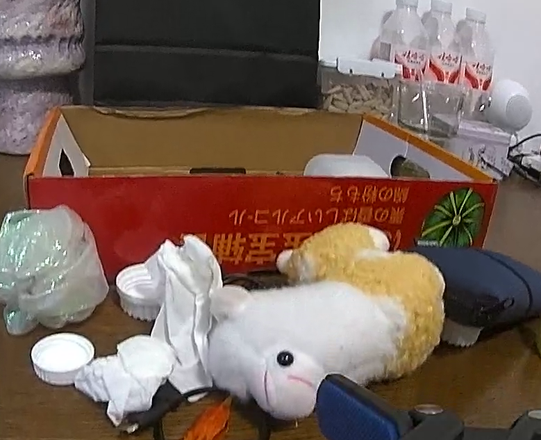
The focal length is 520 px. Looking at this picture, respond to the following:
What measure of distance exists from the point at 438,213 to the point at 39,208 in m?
0.266

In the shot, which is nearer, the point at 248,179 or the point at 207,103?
the point at 248,179

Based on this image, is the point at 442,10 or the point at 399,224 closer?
the point at 399,224

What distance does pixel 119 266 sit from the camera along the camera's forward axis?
0.999 feet

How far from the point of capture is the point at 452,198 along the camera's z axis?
0.359 m

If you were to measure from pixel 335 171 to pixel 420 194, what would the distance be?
0.230ft

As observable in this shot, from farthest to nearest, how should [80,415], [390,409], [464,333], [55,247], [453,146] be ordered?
[453,146]
[464,333]
[55,247]
[80,415]
[390,409]

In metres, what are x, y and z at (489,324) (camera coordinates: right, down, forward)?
(0.121, 0.053, 0.260)

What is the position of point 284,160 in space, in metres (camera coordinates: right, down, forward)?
(0.016, -0.064, 0.561)

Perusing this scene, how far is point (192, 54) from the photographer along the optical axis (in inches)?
22.30

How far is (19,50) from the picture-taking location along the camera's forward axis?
501mm

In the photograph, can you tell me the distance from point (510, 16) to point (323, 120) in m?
0.462

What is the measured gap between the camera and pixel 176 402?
0.212 meters

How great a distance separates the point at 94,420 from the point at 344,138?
0.439 meters

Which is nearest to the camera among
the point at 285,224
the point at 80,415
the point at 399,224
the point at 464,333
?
the point at 80,415

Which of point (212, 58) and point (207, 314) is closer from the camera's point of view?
point (207, 314)

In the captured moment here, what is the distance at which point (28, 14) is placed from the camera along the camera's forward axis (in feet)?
1.608

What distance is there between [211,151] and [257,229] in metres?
0.232

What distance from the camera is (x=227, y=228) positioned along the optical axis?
314 millimetres

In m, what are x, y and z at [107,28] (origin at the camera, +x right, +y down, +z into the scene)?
(-0.172, -0.217, 0.531)

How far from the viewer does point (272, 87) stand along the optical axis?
598 mm

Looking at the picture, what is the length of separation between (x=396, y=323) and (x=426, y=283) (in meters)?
0.028

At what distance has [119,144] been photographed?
50.0cm
